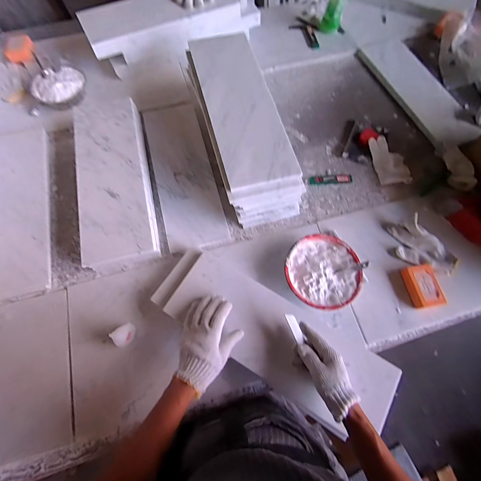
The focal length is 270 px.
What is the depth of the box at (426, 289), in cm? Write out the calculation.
Edges: (414, 265), (431, 307)
Actual size across the view ≈ 10.1 cm
Apparent size = √((431 − 414)² + (307 − 265)²) = 45 px
Depth = focal length × actual size ÷ apparent size = 270 × 10.1 ÷ 45 = 60.6 cm
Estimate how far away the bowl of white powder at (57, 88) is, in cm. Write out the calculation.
Edges: (30, 93), (85, 79)
Actual size across the view ≈ 16.8 cm
Apparent size = √((85 − 30)² + (93 − 79)²) = 57 px
Depth = focal length × actual size ÷ apparent size = 270 × 16.8 ÷ 57 = 79.6 cm
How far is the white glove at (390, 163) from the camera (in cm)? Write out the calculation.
Edges: (379, 135), (399, 183)
Actual size across the view ≈ 14.4 cm
Apparent size = √((399 − 379)² + (183 − 135)²) = 52 px
Depth = focal length × actual size ÷ apparent size = 270 × 14.4 ÷ 52 = 74.8 cm
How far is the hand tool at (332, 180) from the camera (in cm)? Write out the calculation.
Edges: (308, 181), (352, 178)
Actual size across the view ≈ 12.0 cm
Apparent size = √((352 − 308)² + (181 − 178)²) = 44 px
Depth = focal length × actual size ÷ apparent size = 270 × 12.0 ÷ 44 = 73.6 cm
